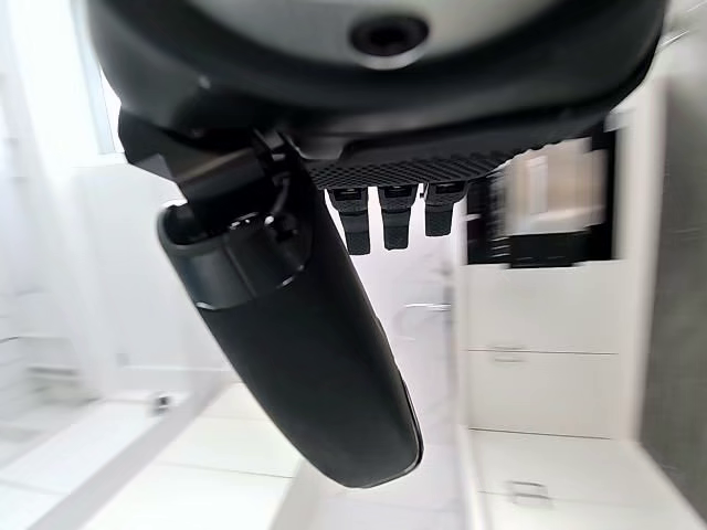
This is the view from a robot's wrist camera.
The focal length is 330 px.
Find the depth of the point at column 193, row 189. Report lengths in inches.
2.3 in
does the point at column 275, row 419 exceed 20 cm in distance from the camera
no
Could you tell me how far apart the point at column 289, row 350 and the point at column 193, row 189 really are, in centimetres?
3.5 cm
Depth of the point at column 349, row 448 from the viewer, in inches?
3.4 in
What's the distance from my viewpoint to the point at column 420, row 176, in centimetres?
8.1 cm
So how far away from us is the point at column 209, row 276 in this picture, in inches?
2.4 in
